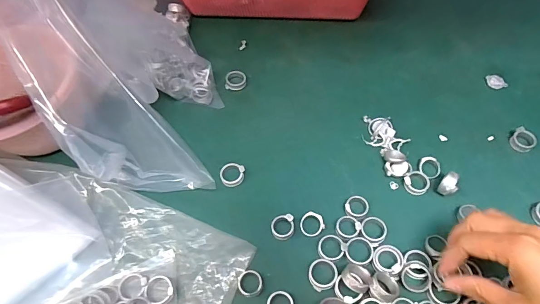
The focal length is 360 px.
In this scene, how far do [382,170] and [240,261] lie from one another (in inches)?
6.93

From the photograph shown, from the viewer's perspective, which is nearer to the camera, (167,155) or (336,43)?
(167,155)

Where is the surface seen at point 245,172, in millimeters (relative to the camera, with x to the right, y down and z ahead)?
(-26, 22, 392)

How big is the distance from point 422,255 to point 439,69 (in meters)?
0.244

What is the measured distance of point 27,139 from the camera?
40.6cm

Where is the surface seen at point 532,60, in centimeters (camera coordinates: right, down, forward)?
(32.8, -11.5, 45.2)

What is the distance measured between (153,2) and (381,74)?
0.326m

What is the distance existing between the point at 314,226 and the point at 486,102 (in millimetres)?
259

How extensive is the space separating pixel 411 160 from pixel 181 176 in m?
0.249

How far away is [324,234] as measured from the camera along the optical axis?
1.154 feet

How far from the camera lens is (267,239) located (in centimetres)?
35.4

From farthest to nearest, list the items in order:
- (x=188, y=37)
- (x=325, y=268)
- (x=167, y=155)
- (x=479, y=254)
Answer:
(x=188, y=37), (x=167, y=155), (x=325, y=268), (x=479, y=254)

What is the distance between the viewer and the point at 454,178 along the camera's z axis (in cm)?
35.4

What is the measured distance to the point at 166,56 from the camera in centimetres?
45.8

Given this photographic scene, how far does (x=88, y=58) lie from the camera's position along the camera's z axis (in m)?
0.358

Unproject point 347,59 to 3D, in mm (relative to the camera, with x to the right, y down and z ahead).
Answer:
(102, -120, 471)

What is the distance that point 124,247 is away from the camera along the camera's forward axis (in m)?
0.361

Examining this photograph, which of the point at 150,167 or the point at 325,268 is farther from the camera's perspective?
the point at 150,167

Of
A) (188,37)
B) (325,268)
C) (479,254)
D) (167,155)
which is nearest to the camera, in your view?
(479,254)

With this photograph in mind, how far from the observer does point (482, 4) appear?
1.666 feet

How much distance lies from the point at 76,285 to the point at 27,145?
16.9 centimetres

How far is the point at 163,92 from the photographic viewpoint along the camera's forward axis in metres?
0.441
